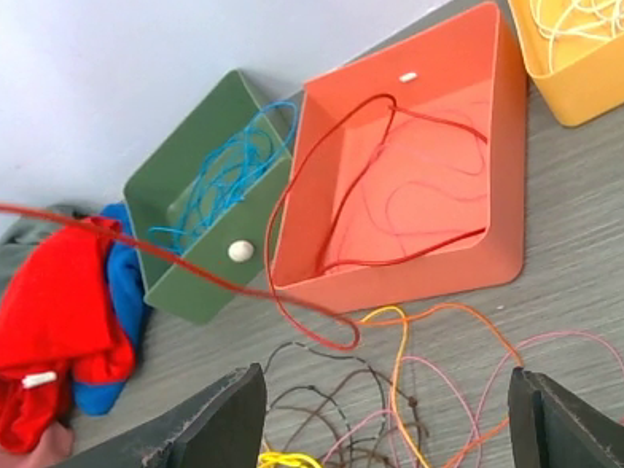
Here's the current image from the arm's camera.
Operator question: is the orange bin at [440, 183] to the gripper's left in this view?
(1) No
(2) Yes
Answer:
1
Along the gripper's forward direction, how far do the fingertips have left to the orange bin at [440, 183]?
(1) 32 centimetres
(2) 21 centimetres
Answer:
1
